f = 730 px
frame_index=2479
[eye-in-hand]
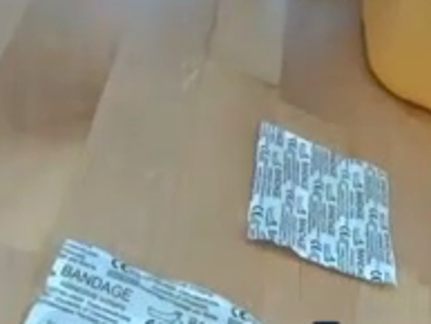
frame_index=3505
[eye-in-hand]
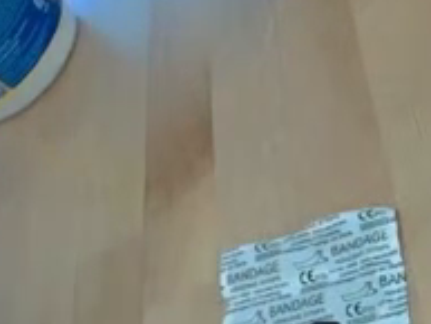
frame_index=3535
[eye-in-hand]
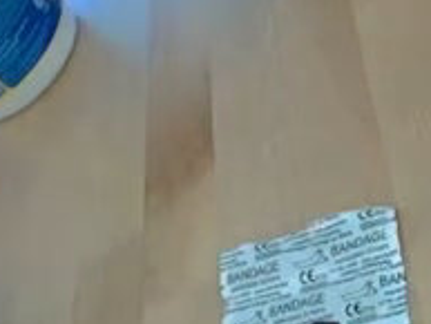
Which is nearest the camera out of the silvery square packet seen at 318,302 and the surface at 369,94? The silvery square packet seen at 318,302
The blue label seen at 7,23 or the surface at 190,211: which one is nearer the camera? The surface at 190,211
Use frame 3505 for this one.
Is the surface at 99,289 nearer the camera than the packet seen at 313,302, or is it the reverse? The packet seen at 313,302
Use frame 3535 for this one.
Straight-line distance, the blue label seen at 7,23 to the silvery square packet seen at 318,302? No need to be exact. 0.31 m
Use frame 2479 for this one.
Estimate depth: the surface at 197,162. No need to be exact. 0.37 m
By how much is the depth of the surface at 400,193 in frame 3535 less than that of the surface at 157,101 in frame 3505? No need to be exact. 0.15 m
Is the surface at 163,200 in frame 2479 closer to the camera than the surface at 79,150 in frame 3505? Yes
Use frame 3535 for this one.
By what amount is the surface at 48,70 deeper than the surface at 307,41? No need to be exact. 0.13 m
